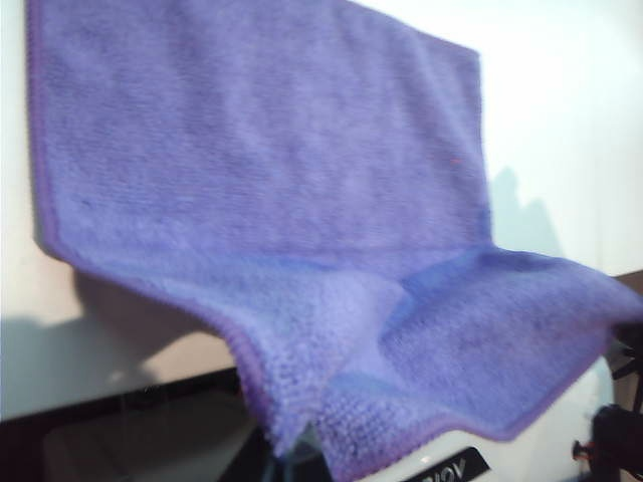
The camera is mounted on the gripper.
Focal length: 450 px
How far does the camera sit from the surface at (x=422, y=96)? 29.7 cm
From where this photo was taken, how far away is the surface at (x=20, y=323)? 17.0 cm
Please tell me the depth of the surface at (x=344, y=220) as seen from the camera. 25.6 cm
Depth order question: does the surface at (x=72, y=165) come after the surface at (x=324, y=158) going away from the camera? Write 1 for yes and 0 for no. 0
Q: distance between the surface at (x=224, y=199) and the surface at (x=20, y=323)? 9.5 cm
